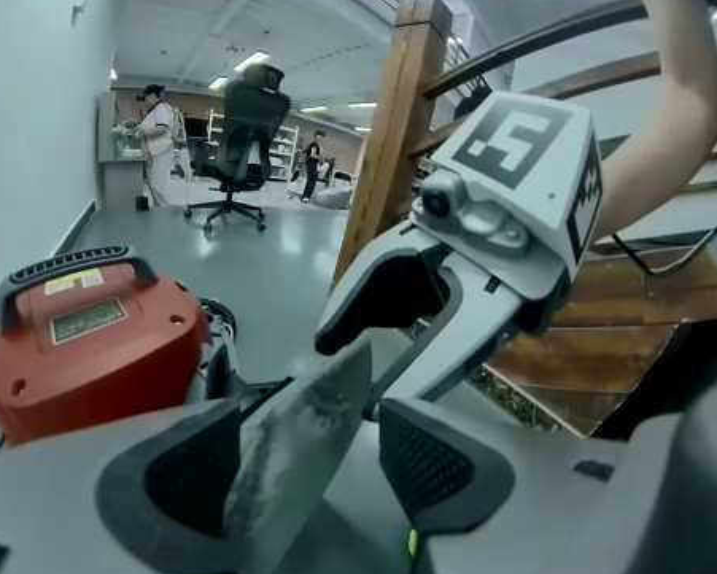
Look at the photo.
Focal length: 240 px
Comparing how far the point at <212, 93> and the point at <312, 210> are from the camera, the farther is the point at <212, 93>.
The point at <131, 105> sits 2.83 m from the camera.
Between the point at <484, 126> and the point at <205, 161>, the one that lies farther from the camera is the point at <205, 161>.
The point at <496, 124> sits 0.12 m from the camera.
The distance from the camera to the point at <463, 371> is 0.11 m.
